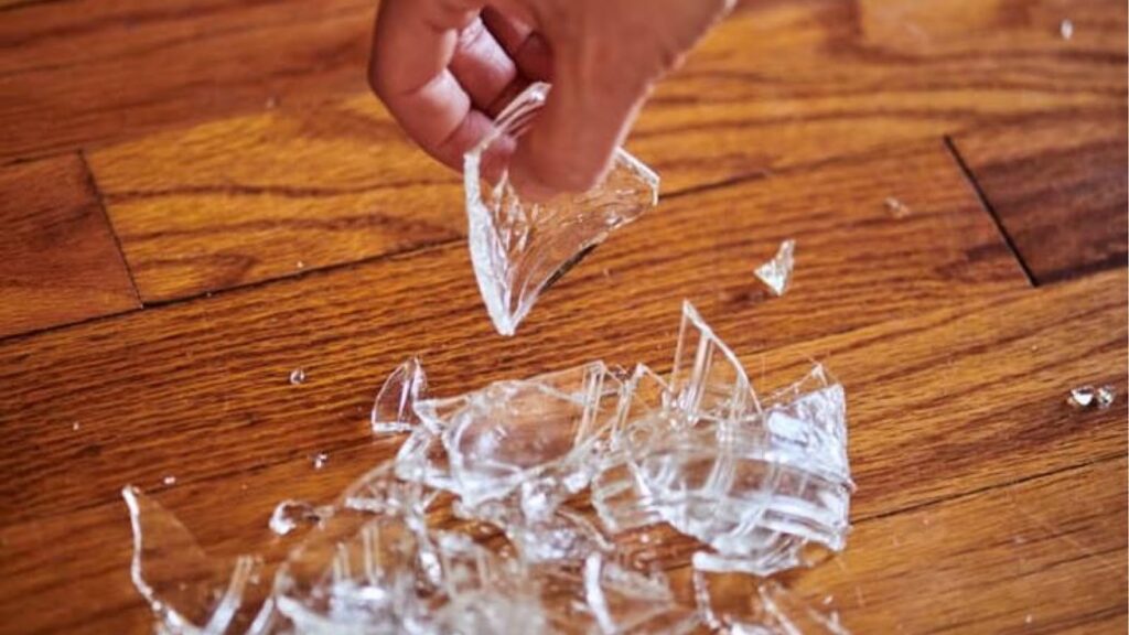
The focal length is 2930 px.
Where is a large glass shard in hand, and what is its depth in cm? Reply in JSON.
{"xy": [539, 227], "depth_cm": 83.6}
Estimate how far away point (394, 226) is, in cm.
87.6
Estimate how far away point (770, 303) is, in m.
0.867
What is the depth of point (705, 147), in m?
0.911
